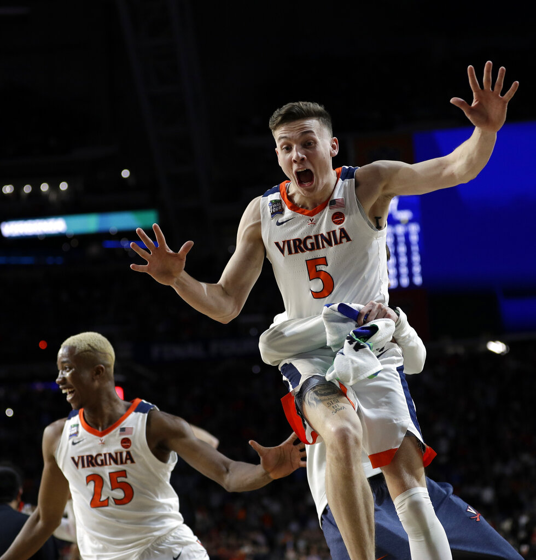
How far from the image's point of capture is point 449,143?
14.7 meters

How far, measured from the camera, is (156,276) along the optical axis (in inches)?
141

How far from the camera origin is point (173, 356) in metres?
18.8

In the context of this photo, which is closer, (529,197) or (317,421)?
(317,421)

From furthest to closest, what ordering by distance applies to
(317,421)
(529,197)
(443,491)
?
(529,197) > (443,491) > (317,421)

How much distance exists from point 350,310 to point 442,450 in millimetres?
15280

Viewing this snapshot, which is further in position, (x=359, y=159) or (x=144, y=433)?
(x=359, y=159)

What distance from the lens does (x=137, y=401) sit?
15.5 feet

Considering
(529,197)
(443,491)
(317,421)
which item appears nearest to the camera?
(317,421)

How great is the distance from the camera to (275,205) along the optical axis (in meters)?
3.98

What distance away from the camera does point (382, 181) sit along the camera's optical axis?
380cm

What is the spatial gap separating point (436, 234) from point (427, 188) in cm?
1110

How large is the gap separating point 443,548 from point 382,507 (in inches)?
35.0

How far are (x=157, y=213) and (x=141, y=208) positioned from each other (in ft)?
1.74

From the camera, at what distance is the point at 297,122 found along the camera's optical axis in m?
3.78

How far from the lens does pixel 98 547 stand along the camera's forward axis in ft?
14.5

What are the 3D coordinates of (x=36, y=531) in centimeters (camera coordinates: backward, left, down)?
(-457, 151, 165)

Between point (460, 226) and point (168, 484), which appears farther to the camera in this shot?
point (460, 226)

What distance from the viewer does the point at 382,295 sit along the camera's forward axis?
3807mm

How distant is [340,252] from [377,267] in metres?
0.24

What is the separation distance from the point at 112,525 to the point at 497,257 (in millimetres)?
11887

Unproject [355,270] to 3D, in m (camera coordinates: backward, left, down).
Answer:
(-3.75, -0.47, -0.05)

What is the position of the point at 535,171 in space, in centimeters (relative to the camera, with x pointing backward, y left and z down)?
(-1448, -556, -224)
